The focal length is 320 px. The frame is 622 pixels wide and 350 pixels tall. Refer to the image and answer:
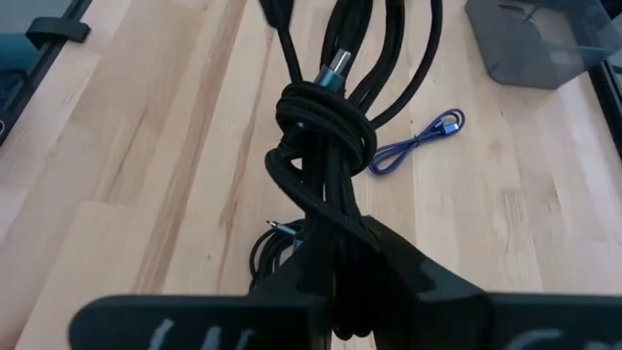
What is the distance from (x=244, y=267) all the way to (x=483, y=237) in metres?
0.25

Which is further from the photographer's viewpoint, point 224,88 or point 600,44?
point 600,44

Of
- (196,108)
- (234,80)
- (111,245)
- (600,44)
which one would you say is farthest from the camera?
(600,44)

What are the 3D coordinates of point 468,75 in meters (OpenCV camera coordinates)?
(0.220, -0.141, 0.438)

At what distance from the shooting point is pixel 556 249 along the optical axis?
34.3 centimetres

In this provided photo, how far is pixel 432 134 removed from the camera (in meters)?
0.38

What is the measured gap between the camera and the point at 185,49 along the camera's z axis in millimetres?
376

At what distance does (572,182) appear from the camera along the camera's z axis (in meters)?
0.39

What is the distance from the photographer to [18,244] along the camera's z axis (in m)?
0.26

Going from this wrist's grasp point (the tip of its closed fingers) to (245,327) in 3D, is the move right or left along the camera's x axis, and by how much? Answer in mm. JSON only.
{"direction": "left", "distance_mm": 18}

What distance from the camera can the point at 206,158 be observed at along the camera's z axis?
1.055ft

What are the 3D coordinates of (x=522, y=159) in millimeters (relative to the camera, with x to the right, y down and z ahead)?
(262, -20, 390)

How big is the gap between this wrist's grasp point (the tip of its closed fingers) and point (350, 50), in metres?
0.06

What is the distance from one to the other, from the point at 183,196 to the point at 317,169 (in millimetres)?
231

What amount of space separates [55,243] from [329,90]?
289 millimetres

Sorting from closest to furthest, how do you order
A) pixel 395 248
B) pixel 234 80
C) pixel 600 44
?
pixel 395 248 → pixel 234 80 → pixel 600 44

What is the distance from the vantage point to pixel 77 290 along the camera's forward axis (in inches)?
10.02

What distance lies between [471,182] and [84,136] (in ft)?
1.37

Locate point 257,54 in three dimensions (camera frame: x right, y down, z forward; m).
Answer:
(-0.068, -0.151, 0.391)

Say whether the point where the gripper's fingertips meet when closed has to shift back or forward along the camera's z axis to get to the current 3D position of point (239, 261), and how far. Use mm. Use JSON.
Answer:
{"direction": "forward", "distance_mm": 175}

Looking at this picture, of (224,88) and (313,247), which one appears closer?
(313,247)

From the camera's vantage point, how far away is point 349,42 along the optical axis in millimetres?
110

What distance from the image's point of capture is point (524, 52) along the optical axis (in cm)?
39.3

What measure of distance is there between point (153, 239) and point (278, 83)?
0.22 m

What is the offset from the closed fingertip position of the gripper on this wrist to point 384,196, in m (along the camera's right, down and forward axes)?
(0.067, 0.003, 0.227)

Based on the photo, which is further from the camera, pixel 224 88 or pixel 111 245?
pixel 224 88

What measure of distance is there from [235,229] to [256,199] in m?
0.04
